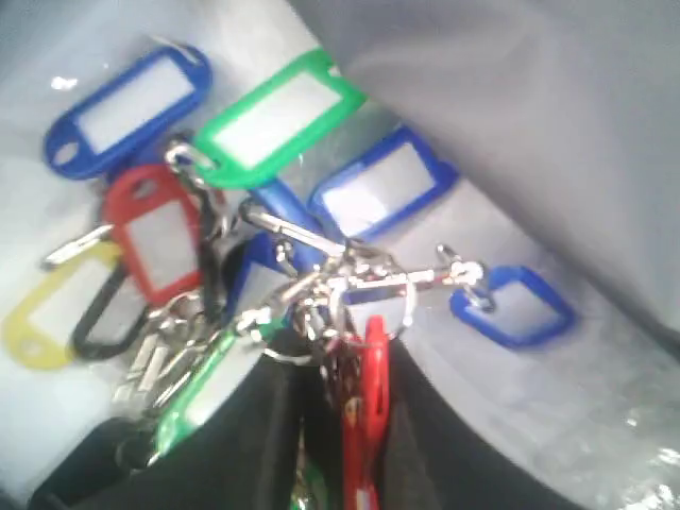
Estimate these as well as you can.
The point at (407, 446) is at a depth of 76 mm.
The point at (418, 417) is at a depth of 83 mm.
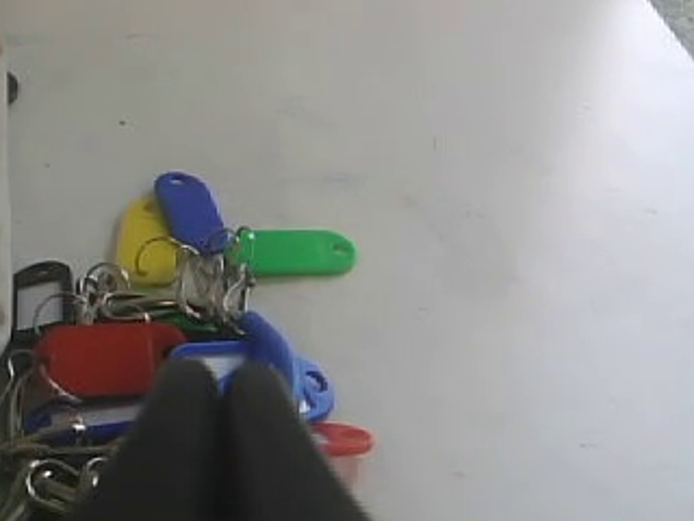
The point at (31, 122) is at a depth of 424 mm.
The point at (593, 352) is at a depth of 369 mm.
